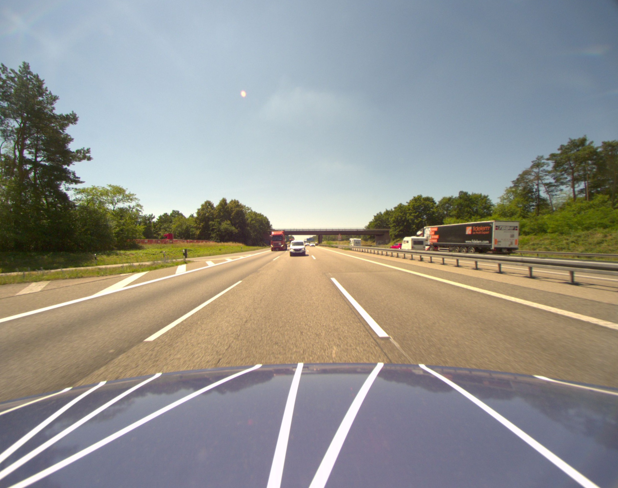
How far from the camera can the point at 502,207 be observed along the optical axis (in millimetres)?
51615

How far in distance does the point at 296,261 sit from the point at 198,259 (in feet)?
38.9

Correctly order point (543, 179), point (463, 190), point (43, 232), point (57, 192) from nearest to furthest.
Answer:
point (43, 232) → point (57, 192) → point (543, 179) → point (463, 190)

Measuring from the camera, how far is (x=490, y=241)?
83.1ft

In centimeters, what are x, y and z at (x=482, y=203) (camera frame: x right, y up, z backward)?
(5432, 1253, -7622)

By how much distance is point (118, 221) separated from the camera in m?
31.5

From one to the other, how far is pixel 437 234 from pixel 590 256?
1487cm

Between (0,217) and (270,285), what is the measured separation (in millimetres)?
25431

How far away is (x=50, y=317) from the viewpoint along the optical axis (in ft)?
18.0

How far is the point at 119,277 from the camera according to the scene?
1183 cm

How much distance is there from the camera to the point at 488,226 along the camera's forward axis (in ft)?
85.1

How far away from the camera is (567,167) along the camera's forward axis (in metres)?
46.3

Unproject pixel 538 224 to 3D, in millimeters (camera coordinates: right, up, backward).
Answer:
(21702, 1792, -23252)

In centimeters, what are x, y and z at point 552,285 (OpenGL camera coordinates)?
(800, -138, -807)

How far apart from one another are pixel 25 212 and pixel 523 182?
79843mm

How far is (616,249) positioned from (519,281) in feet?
99.0

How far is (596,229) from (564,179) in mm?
25708

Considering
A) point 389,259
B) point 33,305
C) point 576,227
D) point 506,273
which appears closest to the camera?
point 33,305

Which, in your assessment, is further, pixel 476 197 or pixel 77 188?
pixel 476 197

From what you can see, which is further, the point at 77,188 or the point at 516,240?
the point at 77,188

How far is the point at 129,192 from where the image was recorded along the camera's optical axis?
34.7m

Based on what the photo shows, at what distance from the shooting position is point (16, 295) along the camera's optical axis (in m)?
7.78

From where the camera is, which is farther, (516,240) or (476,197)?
(476,197)
